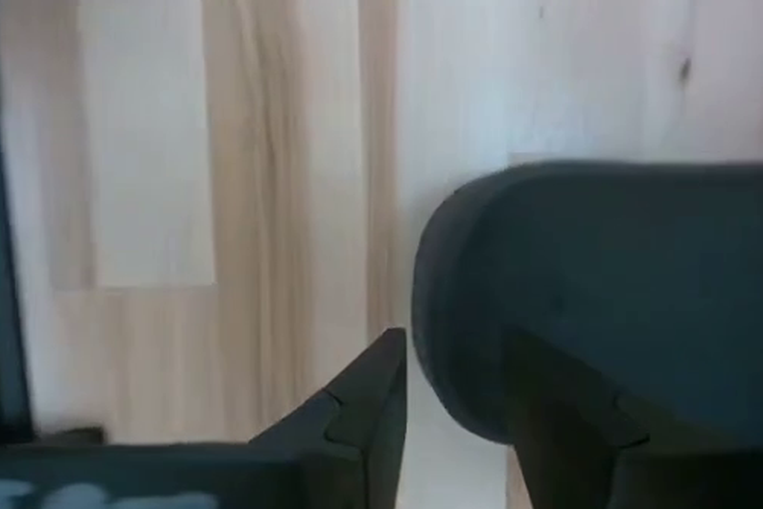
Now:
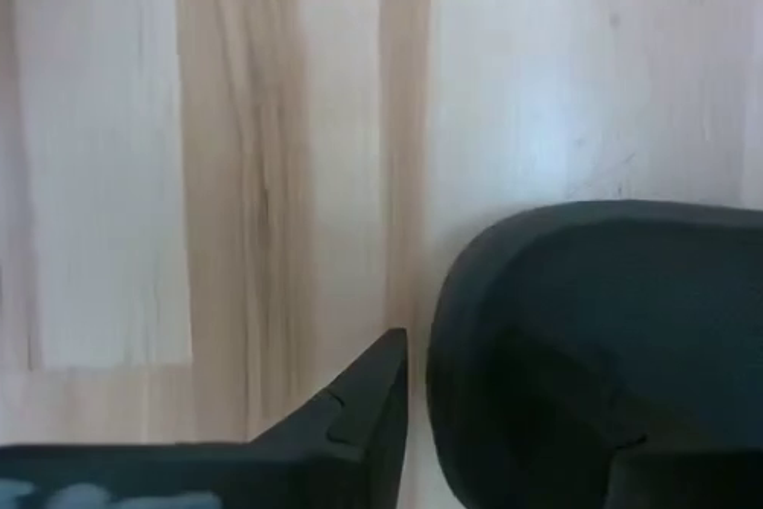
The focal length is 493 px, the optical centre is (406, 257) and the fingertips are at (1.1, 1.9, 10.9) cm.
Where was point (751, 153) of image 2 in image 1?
[649, 118]
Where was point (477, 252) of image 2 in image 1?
[449, 214]
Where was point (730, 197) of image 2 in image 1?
[634, 153]
